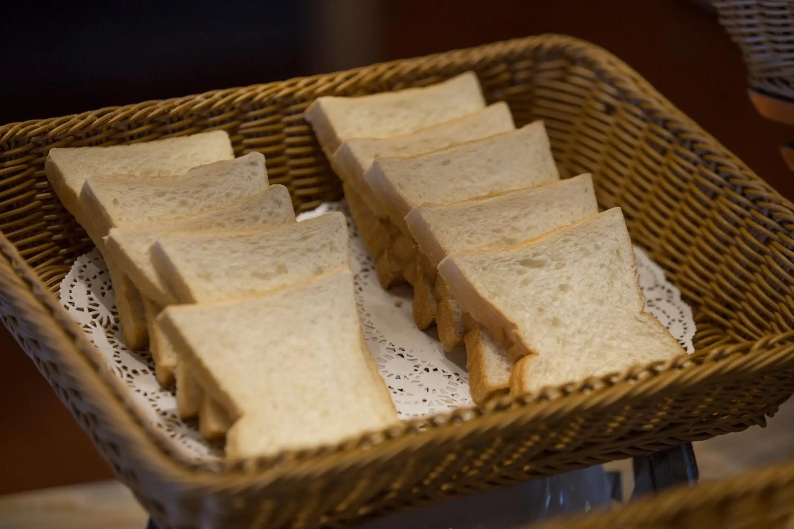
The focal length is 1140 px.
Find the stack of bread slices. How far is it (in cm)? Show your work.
Location: (490, 237)
Endpoints: (321, 97), (623, 367)
Apparent span = √((623 - 321)² + (367 - 97)²) = 405 px
Actual span ≈ 26.1 cm
Depth = focal length × actual span / apparent span = 1140 × 26.1 / 405 = 73.5 cm
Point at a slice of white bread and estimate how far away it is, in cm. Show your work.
Location: (562, 303)
Endpoints: (438, 272), (681, 348)
Apparent span = √((681 - 438)² + (348 - 272)²) = 255 px
Actual span ≈ 15.4 cm
Depth = focal length × actual span / apparent span = 1140 × 15.4 / 255 = 68.8 cm
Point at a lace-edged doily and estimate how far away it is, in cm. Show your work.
Location: (379, 327)
Endpoints: (98, 346), (694, 327)
Apparent span = √((694 - 98)² + (346 - 327)²) = 596 px
Actual span ≈ 37.2 cm
Depth = focal length × actual span / apparent span = 1140 × 37.2 / 596 = 71.2 cm
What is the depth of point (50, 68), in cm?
84.9
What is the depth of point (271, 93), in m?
0.796
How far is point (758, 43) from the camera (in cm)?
75.5
